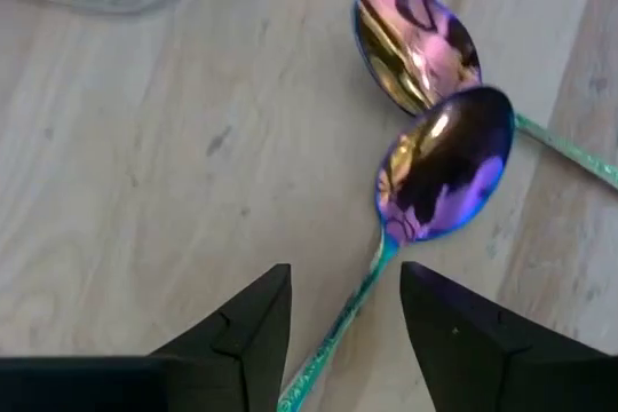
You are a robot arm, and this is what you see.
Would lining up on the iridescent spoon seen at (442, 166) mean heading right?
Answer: yes
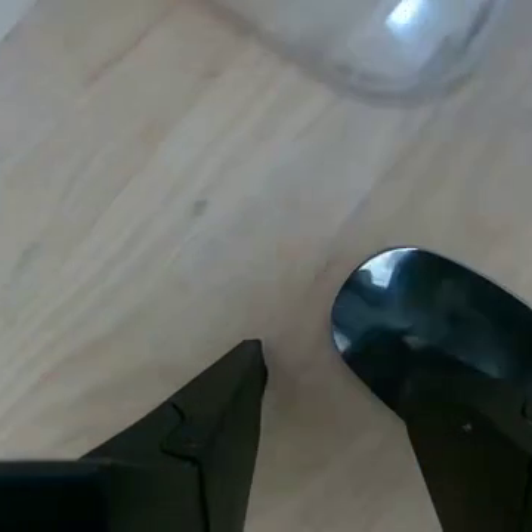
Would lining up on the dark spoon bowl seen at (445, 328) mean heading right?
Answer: yes
